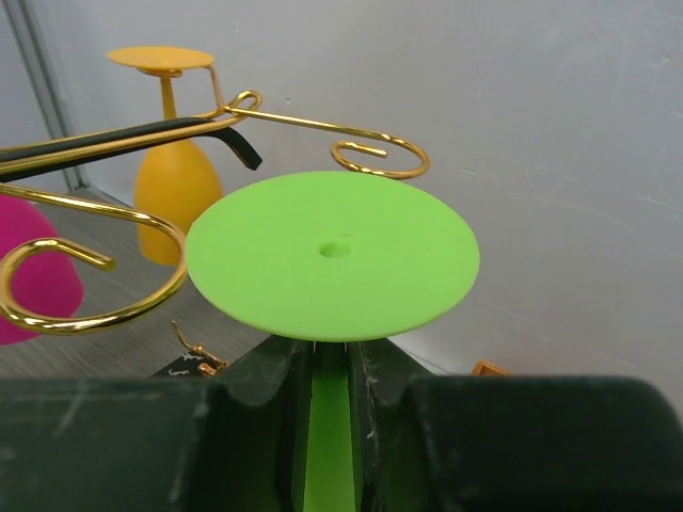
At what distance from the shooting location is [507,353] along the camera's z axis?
410mm

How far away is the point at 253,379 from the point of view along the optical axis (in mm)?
80

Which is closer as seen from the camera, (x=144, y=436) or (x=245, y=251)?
(x=144, y=436)

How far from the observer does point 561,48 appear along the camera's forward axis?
276mm

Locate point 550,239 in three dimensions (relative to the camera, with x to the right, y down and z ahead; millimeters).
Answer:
(174, -17, 338)

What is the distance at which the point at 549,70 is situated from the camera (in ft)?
0.938

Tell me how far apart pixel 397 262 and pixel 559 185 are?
270 millimetres

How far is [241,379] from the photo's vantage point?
80 mm

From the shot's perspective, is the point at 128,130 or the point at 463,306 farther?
the point at 463,306

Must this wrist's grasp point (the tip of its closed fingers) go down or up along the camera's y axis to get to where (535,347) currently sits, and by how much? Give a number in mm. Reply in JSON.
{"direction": "down", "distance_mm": 63}

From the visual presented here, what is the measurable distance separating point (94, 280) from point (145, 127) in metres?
0.387

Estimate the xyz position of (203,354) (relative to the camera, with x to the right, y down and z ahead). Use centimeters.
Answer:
(-13.5, 9.5, 42.5)

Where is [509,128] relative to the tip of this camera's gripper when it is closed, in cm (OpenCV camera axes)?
(13.5, -11.9, 16.9)

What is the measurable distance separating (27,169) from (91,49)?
0.506 metres

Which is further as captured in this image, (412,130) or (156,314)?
(156,314)

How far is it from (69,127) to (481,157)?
69.1 cm

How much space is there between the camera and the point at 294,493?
0.080 m

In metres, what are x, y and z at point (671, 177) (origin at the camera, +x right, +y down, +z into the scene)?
(0.222, -0.055, 0.274)

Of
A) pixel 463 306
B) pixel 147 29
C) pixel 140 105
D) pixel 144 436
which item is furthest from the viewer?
pixel 140 105

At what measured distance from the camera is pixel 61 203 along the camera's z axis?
15.2cm

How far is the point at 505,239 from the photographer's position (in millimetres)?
360

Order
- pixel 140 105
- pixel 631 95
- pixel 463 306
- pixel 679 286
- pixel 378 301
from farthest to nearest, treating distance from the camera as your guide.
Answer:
pixel 140 105, pixel 463 306, pixel 679 286, pixel 631 95, pixel 378 301

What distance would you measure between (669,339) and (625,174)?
0.137 meters

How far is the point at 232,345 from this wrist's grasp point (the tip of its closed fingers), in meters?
0.340

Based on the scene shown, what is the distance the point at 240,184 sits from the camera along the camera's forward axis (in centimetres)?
52.4

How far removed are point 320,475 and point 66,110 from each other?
2.565 ft

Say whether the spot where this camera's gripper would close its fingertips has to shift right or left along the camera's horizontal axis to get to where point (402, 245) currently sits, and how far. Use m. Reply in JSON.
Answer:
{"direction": "right", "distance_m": 0.019}
